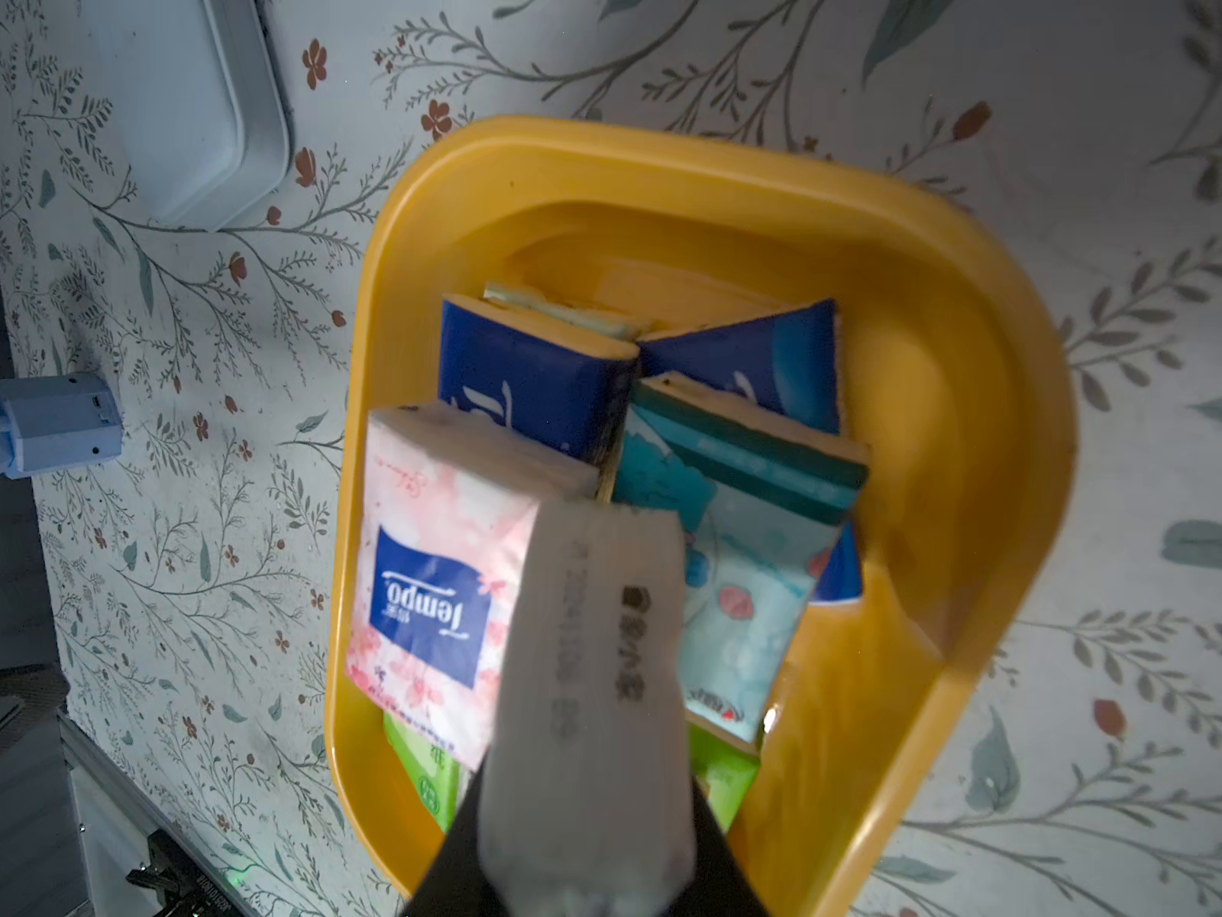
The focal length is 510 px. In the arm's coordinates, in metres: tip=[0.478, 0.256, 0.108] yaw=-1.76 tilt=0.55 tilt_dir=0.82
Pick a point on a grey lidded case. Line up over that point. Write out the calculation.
Grey lidded case: pixel (195, 103)
Spot straight below the gripper: (722, 557)
Error right in the image ~ -0.232 m
Error up in the image ~ 0.164 m
Image right, in the arm's axes = (cos(yaw), sin(yaw)) = (cos(-1.76), sin(-1.76)) = (-0.188, -0.982)
Image up, in the arm's axes = (-sin(yaw), cos(yaw)) = (0.982, -0.188)
Move = error right * image right + error up * image up = -0.232 * (-0.188, -0.982) + 0.164 * (0.982, -0.188) = (0.205, 0.197) m
Target = tip + move = (0.478, 0.256) + (0.205, 0.197) = (0.683, 0.453) m
Length of the move = sqrt(0.205**2 + 0.197**2) = 0.284 m
Lined up to begin with (within 0.02 m)? 0.284 >= 0.02, so no
